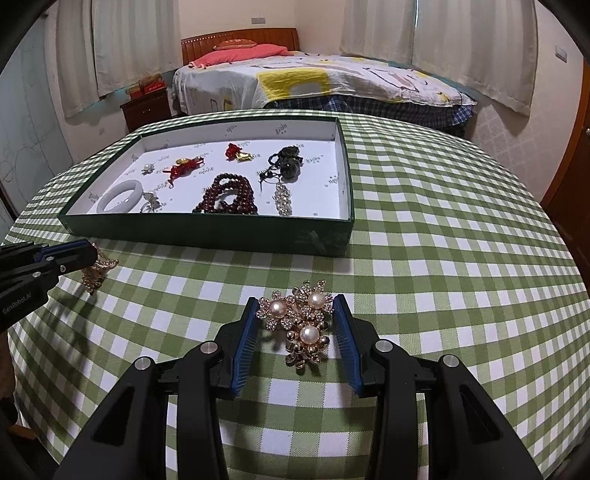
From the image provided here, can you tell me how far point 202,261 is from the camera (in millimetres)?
161

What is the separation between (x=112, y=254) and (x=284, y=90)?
547mm

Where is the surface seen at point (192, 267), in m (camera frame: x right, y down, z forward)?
(-0.076, 0.020, 0.157)

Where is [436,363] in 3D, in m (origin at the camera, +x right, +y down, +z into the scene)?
(0.053, 0.046, 0.065)

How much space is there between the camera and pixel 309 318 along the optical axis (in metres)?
0.113

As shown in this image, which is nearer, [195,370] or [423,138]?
[195,370]

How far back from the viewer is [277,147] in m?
0.281

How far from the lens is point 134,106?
142.8cm

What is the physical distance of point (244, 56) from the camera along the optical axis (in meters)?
1.524

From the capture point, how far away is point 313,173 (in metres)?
0.234

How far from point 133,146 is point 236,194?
0.838ft

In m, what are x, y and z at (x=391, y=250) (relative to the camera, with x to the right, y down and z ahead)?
(0.073, 0.008, 0.165)

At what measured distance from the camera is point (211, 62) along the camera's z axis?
4.751ft

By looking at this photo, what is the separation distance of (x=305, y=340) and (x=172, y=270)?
11.3cm

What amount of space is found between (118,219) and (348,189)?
0.189 m

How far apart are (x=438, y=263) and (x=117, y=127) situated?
9.139 ft

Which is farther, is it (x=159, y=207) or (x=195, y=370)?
(x=159, y=207)

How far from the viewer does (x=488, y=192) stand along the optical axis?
22.8 centimetres

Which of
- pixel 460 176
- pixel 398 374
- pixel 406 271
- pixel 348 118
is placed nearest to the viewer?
pixel 398 374

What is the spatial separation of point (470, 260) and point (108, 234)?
0.337 m

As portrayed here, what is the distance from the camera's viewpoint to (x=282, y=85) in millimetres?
499

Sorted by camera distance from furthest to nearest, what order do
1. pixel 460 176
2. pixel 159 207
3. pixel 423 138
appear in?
1. pixel 423 138
2. pixel 460 176
3. pixel 159 207

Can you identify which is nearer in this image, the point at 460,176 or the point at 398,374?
the point at 398,374
